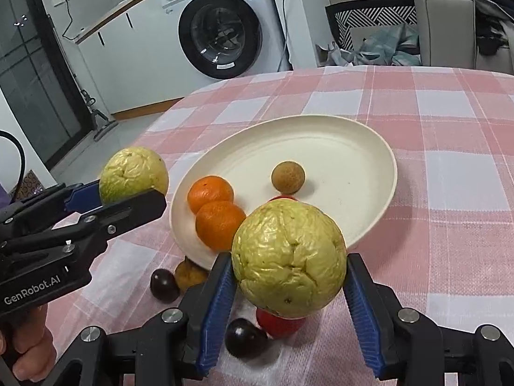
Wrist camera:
### Suppose we store range-from-camera for the dark plum and the small brown fruit at (288, 176). Which gets the minimum of the two ranges, the dark plum or the small brown fruit at (288, 176)?
the dark plum

### Does the small brown fruit at (288, 176) fail to be farther from the camera than the dark plum?
no

